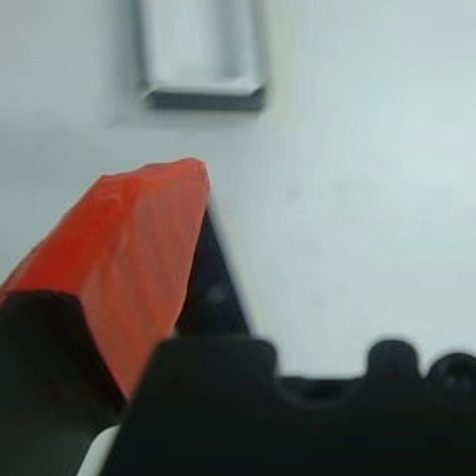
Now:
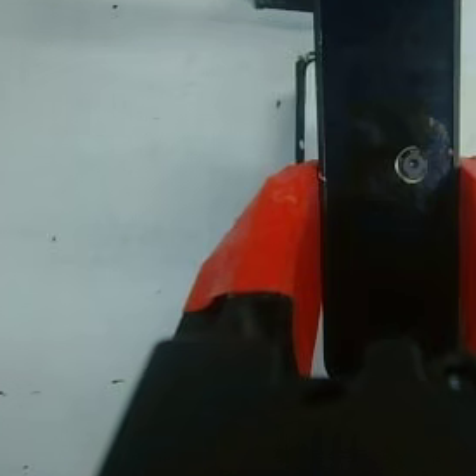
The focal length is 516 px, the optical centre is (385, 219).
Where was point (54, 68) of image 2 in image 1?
out of view
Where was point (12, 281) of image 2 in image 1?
out of view
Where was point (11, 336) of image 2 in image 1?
out of view
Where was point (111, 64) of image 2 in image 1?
out of view
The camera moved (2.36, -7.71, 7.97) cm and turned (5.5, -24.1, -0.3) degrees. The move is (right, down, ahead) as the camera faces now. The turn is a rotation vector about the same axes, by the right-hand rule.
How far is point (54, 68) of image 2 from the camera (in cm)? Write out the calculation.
Match in image 1: out of view, so can't triangulate
Estimated depth ≈ 18.7 cm
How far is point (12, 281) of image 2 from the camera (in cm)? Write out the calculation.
Match in image 1: out of view, so can't triangulate
Estimated depth ≈ 16.7 cm
